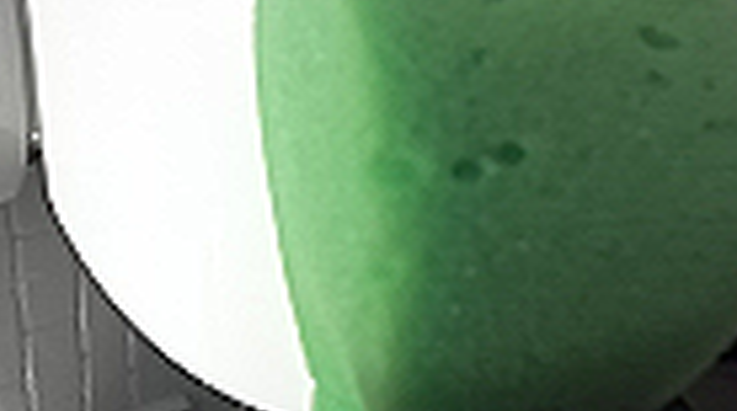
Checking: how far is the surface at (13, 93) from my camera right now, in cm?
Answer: 46.6
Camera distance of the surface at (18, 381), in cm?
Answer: 76.4
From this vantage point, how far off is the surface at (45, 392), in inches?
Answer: 31.6
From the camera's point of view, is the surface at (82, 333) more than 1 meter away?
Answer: No.
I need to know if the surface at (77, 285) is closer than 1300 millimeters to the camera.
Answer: Yes.
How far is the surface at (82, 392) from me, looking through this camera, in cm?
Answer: 85.4
